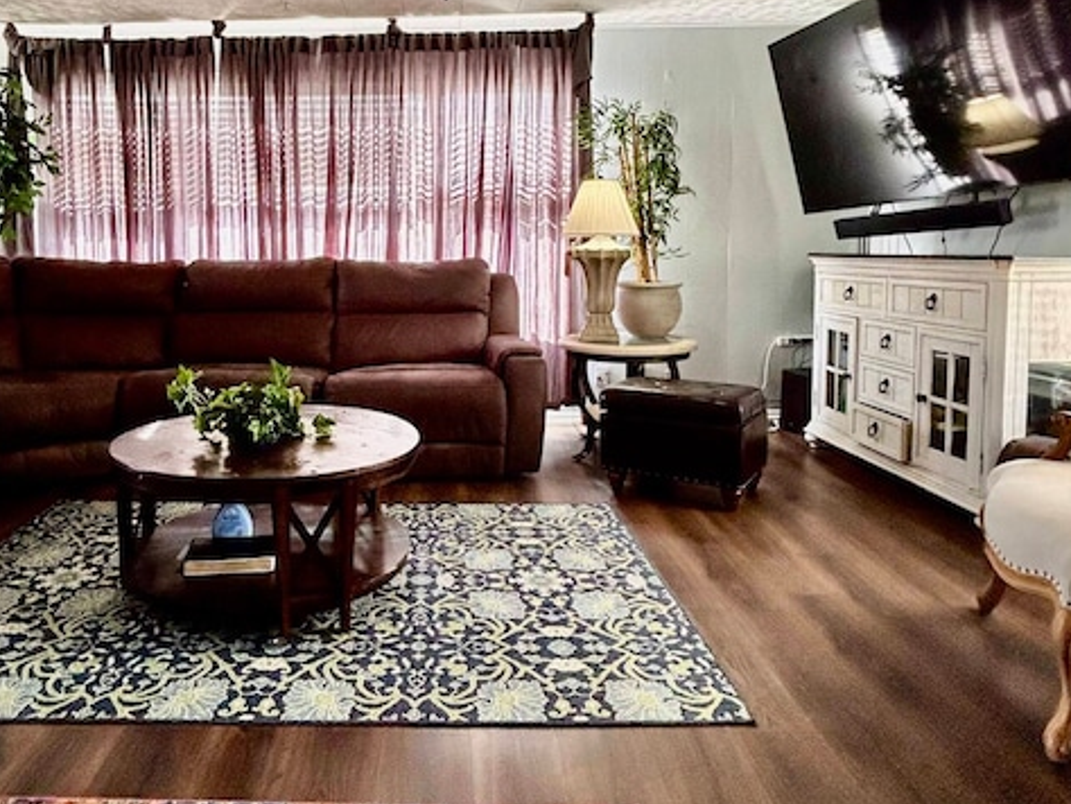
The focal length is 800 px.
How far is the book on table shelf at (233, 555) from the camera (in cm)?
232.2
